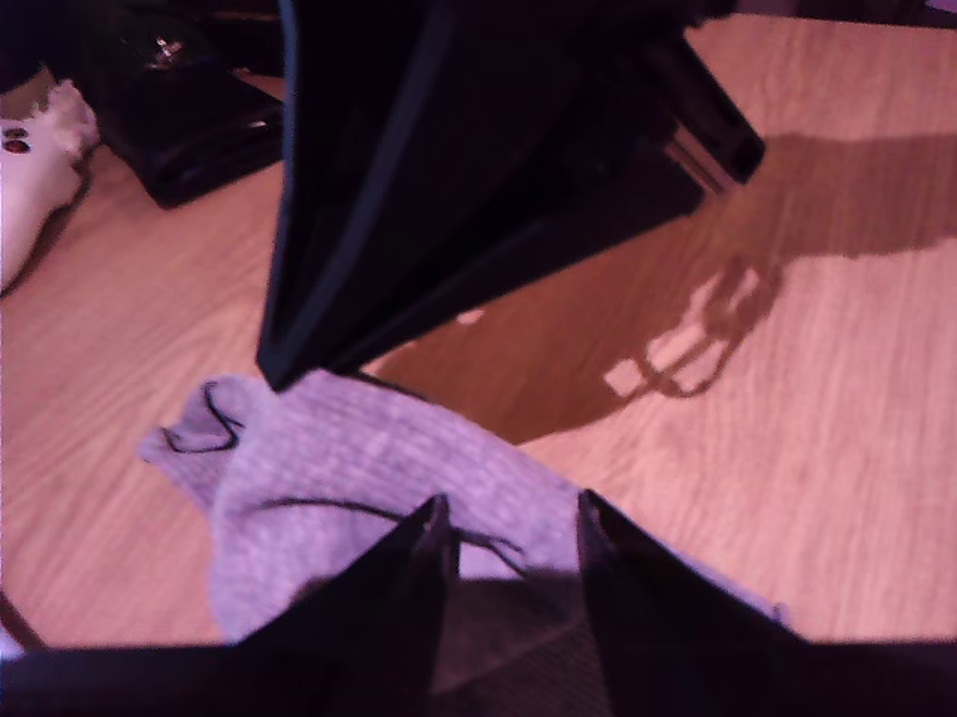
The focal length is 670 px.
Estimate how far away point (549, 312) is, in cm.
27.9
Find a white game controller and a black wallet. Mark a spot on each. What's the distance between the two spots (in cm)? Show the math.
White game controller: pixel (41, 145), depth ≈ 35.6 cm
Black wallet: pixel (195, 127), depth ≈ 36.9 cm
Offset in the image plane ≈ 7.7 cm
Depth offset = 36.9 - 35.6 = 1.3 cm
Straight-line distance = √(offset in the image plane² + depth offset²) = √(7.7² + 1.3²) = 7.8 cm
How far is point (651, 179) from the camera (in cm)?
10.8
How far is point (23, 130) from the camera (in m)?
0.36
